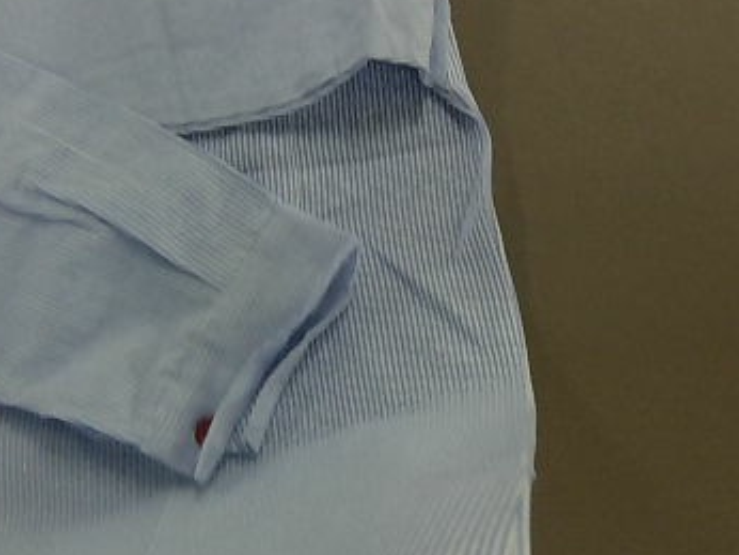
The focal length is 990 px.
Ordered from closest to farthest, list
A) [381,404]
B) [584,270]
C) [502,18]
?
[381,404]
[584,270]
[502,18]

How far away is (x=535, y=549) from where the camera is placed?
38.1cm

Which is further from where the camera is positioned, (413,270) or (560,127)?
(560,127)

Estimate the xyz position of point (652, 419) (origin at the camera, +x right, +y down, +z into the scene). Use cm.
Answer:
(11.1, 5.6, 38.7)

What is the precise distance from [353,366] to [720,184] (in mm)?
169

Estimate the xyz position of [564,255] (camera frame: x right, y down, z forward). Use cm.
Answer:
(8.0, -0.9, 40.4)

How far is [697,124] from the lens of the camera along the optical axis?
16.15 inches

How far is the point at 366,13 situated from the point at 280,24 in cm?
3.8

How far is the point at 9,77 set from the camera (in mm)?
422

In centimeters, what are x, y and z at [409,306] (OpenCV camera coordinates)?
(1.5, 1.1, 38.3)

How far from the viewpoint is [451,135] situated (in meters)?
0.398

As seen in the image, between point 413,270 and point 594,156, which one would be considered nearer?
point 413,270

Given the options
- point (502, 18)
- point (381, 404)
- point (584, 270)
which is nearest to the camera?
point (381, 404)

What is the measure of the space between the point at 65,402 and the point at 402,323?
0.132m

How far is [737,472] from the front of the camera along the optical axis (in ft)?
1.246

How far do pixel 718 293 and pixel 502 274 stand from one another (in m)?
0.090

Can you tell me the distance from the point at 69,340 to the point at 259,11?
157 mm

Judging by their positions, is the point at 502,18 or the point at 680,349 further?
the point at 502,18

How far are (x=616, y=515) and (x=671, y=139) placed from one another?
0.155m

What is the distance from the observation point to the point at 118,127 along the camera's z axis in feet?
1.320

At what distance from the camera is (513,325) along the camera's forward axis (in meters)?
0.375

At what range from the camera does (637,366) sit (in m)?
0.392

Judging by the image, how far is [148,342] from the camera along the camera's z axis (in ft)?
1.245
